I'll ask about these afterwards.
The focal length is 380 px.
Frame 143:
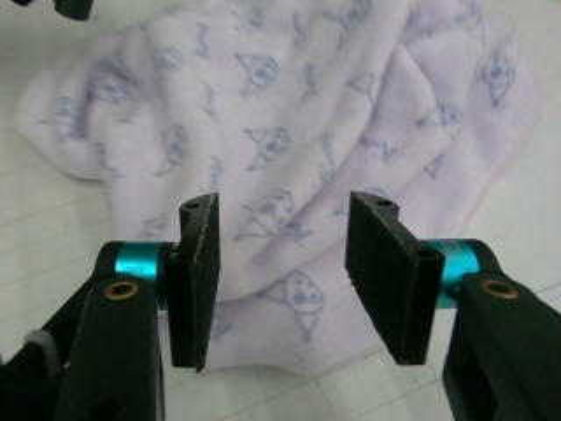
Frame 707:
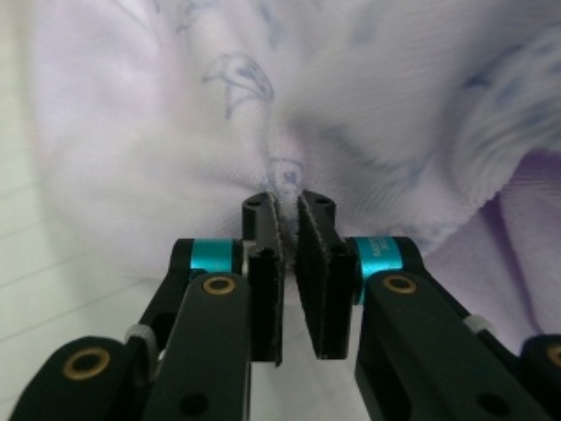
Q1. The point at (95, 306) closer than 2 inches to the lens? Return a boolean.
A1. False

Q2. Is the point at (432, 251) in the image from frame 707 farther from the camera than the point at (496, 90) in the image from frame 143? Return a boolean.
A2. False

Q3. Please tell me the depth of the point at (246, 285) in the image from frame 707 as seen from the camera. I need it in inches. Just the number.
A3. 2.7

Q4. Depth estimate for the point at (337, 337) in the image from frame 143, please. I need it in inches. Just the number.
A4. 6.6

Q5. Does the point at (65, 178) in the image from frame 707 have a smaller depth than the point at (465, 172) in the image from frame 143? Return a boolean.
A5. True

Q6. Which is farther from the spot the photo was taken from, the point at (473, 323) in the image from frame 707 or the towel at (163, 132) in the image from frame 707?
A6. towel at (163, 132) in the image from frame 707

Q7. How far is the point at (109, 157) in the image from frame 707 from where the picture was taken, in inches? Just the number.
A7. 5.7

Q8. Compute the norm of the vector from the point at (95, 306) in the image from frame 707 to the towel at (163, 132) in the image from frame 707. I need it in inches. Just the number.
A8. 2.8

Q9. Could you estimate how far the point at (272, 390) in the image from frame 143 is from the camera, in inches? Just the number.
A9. 6.1

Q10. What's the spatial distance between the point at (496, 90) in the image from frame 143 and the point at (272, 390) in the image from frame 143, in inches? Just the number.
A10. 8.7

